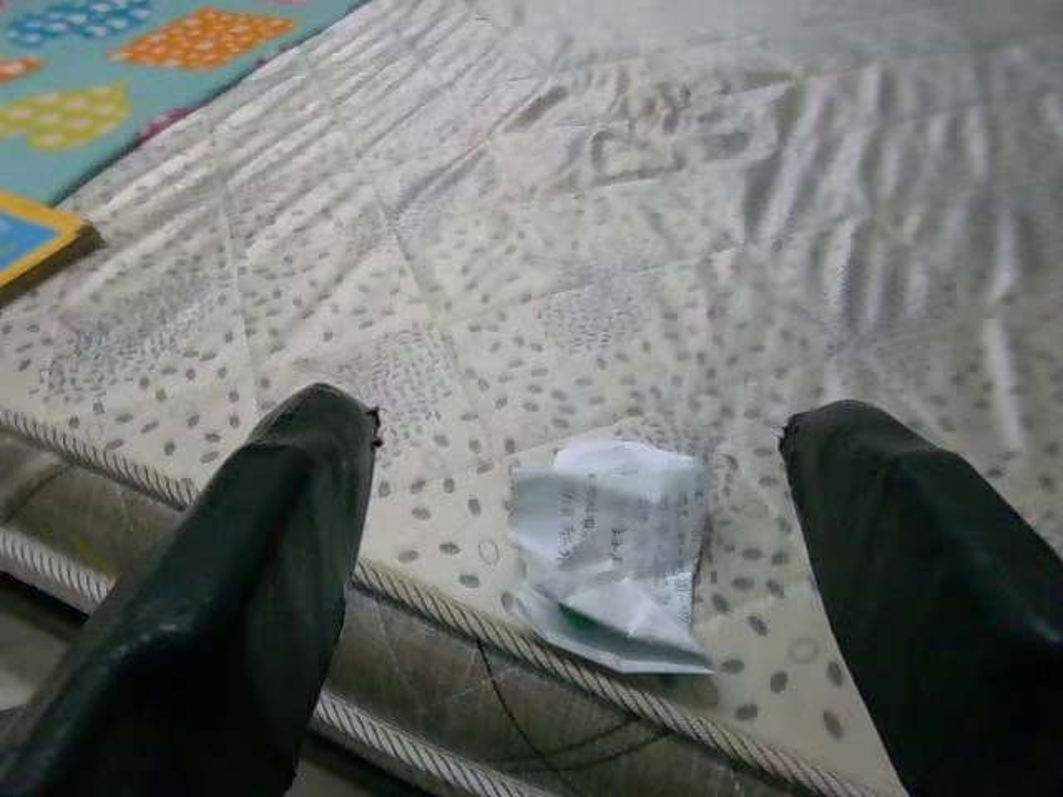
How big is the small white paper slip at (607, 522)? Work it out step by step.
Real span ≈ 8.6 cm
Opposite edges: (607, 442), (607, 666)
Apparent span = 666 - 442 = 224 px
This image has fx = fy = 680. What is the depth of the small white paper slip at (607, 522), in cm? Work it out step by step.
Distance from the camera = focal length * real span / apparent span = 680 * 8.6 / 224 = 26.1 cm
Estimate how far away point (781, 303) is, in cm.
37.5
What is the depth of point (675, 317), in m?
0.37
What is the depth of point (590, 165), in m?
0.48
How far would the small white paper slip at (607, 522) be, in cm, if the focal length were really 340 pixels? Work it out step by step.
Distance from the camera = focal length * real span / apparent span = 340 * 8.6 / 224 = 13.1 cm
